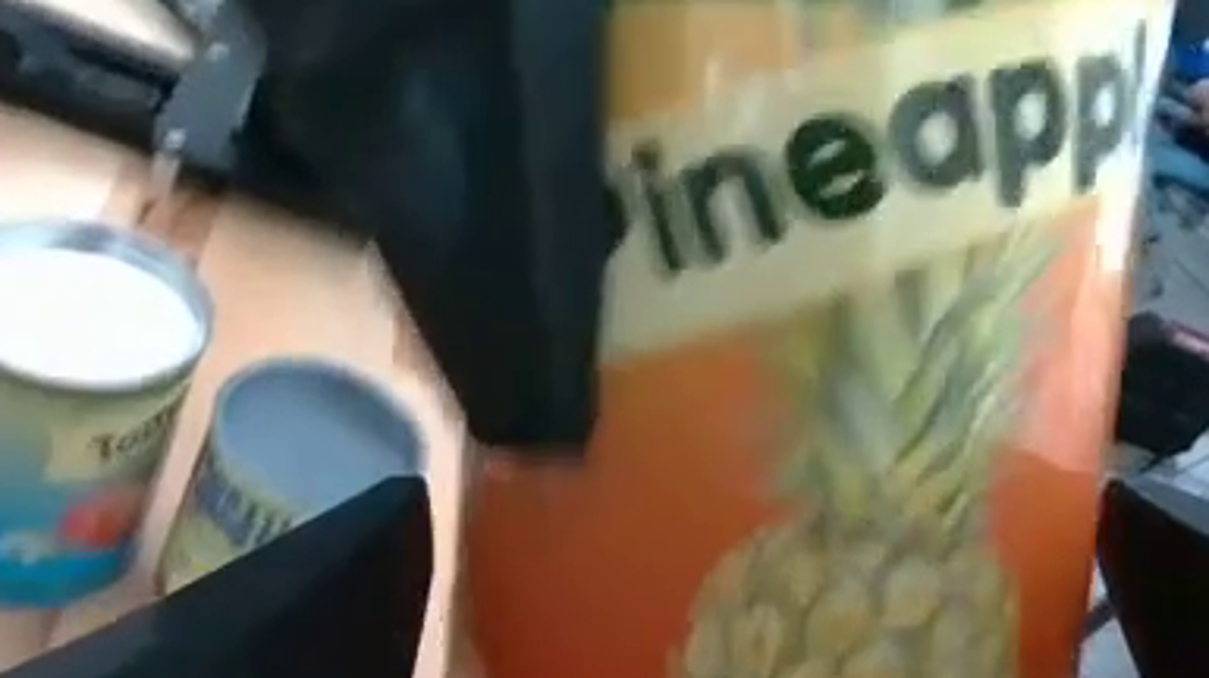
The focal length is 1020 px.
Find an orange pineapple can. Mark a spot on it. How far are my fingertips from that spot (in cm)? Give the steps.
Where the fingertips would meet: pixel (786, 514), depth ~ 10.9 cm
Orange pineapple can: pixel (852, 397), depth ~ 7.8 cm
Forward = object depth - fingertip depth = 7.8 - 10.9 = -3.1 cm
Right of the fingertips ~ 0.2 cm
Down from the fingertips ~ -1.4 cm
Straight-line distance = sqrt(forward**2 + right**2 + down**2) = sqrt((-3.1)**2 + 0.2**2 + (-1.4)**2) = 3.4 cm
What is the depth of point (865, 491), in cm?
7.8
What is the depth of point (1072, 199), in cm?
8.0
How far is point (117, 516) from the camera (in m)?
0.300
